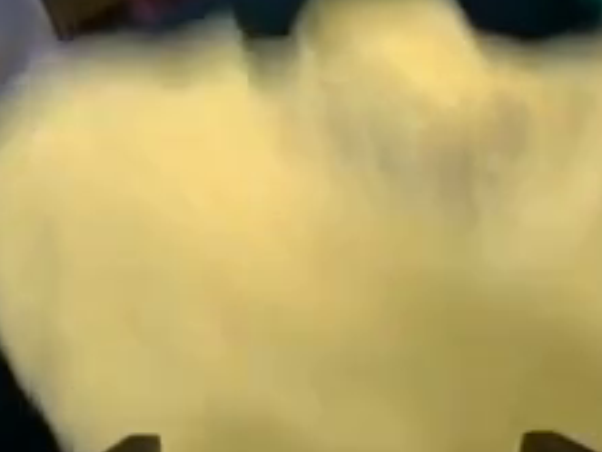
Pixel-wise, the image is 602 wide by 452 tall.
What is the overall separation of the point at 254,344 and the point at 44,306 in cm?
4.1

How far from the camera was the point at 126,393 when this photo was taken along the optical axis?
0.508ft

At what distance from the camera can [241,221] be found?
0.167m

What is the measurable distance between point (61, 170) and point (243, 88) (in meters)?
0.041

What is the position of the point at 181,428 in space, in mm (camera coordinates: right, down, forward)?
(-21, 36, 151)

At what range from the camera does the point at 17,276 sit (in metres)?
0.167

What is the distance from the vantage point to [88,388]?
6.16 inches

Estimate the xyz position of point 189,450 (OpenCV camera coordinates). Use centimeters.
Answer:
(-2.0, 3.9, 15.0)

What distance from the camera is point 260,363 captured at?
156mm

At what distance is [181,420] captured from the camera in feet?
0.499

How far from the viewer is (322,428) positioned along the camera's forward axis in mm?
153

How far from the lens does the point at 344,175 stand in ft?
0.565

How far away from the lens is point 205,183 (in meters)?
0.171

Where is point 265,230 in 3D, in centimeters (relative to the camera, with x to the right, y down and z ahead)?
(-0.7, 0.1, 16.6)
